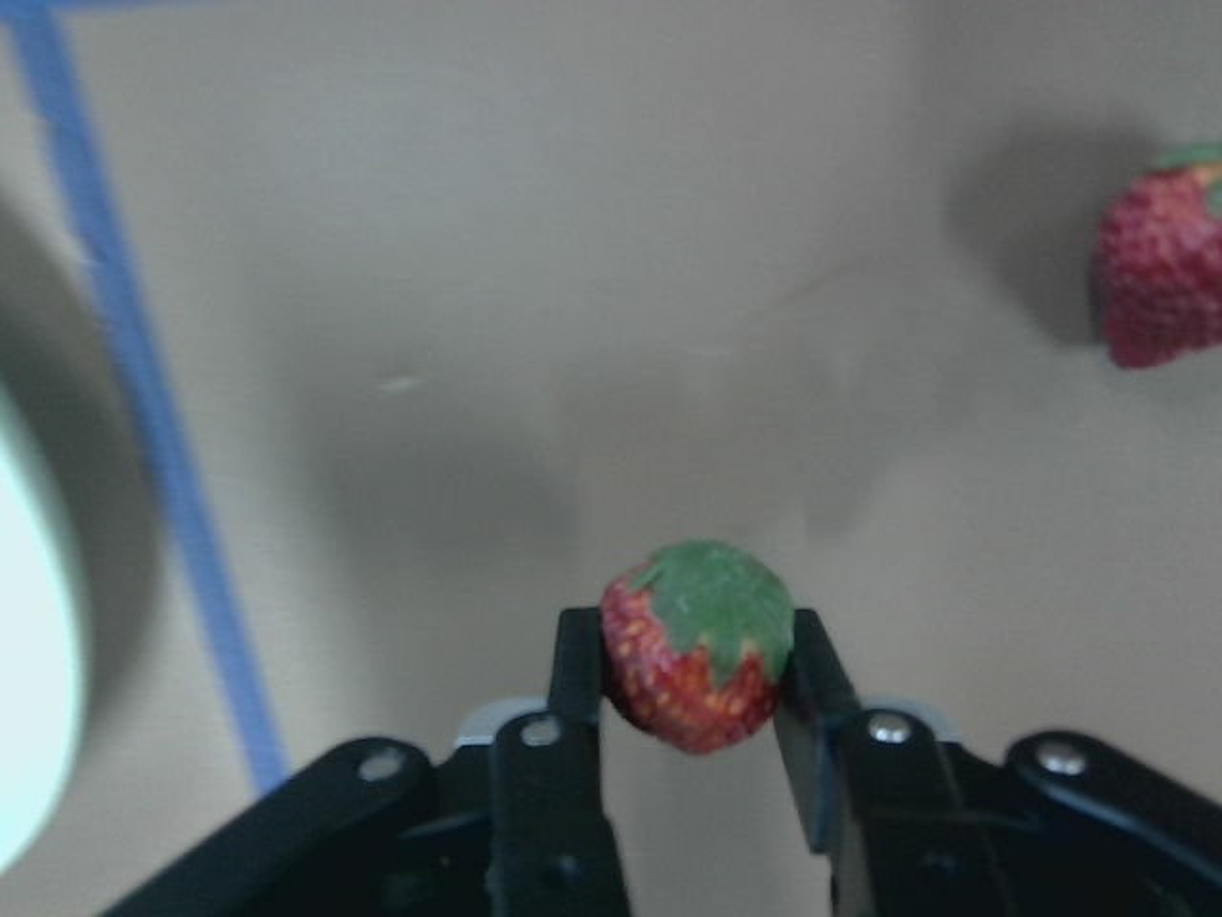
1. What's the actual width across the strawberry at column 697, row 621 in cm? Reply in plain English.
It's about 2.8 centimetres across.
